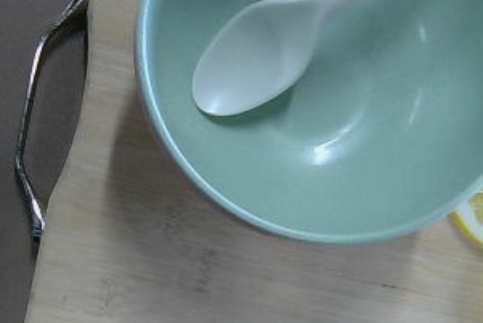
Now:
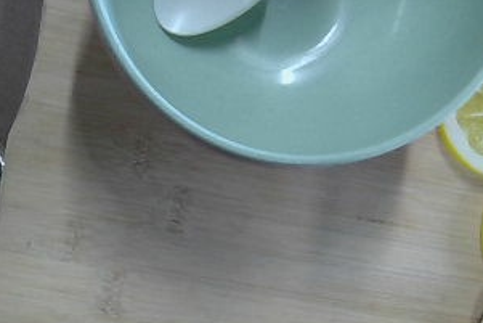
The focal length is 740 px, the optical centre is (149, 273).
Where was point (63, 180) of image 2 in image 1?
[99, 241]
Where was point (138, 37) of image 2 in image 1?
[178, 118]
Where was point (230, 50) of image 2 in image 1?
[259, 130]
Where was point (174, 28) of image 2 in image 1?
[209, 108]
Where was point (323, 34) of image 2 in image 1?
[345, 120]
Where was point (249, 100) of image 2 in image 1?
[276, 176]
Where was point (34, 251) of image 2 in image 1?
[70, 306]
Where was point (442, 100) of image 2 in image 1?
[455, 187]
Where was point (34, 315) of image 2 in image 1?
out of view
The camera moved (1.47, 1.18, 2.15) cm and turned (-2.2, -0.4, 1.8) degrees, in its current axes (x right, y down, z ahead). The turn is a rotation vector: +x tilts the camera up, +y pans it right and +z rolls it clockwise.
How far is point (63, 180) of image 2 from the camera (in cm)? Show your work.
Match in image 1: (99, 241)
Lens distortion: small
With the camera's turn undone = (99, 241) rotated by (2.2, 0.4, -1.8) degrees = (103, 214)
Shift in x = 103 - 63 = 40 px
Pixels from centre = 103 - 149 = -46 px
Depth = (focal length * move right - pixels from centre * move ahead) / shift = (740 * 1.47 - (-46) * 2.15) / 40 = (1087.8 - (-98.9)) / 40 = 1186.7 / 40 = 29.7 cm
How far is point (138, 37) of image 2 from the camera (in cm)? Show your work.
Match in image 1: (178, 118)
Lens distortion: small
With the camera's turn undone = (178, 118) rotated by (2.2, 0.4, -1.8) degrees = (178, 87)
Shift in y = 87 - 37 = 50 px
Pixels from centre = 87 - 273 = -186 px
Depth = (focal length * move down - pixels from centre * move ahead) / shift = (740 * 1.18 - (-186) * 2.15) / 50 = (873.2 - (-399.9)) / 50 = 1273.1 / 50 = 25.5 cm
